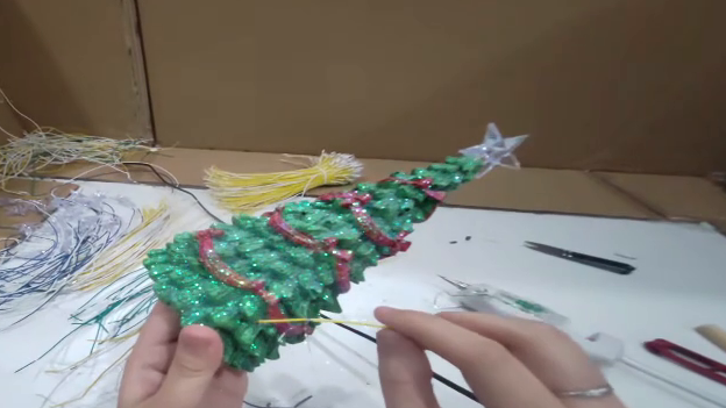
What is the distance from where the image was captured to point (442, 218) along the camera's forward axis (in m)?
0.570

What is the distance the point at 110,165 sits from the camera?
0.500 metres

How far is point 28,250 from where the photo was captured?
11.56 inches

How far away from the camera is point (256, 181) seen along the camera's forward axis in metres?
0.501

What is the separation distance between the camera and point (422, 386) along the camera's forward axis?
14.6cm

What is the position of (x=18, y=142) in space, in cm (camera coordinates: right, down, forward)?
(-54.5, -15.5, 48.9)

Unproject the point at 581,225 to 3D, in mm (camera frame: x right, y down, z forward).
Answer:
(259, 47, 625)

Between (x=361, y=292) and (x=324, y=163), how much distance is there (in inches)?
10.87

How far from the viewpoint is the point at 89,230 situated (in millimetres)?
350

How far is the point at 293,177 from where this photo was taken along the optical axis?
52.3 centimetres

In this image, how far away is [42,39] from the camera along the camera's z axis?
45.7cm

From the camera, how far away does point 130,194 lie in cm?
44.9

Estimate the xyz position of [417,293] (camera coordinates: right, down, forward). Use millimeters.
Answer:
(52, 119, 400)

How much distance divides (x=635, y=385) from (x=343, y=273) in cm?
31.2
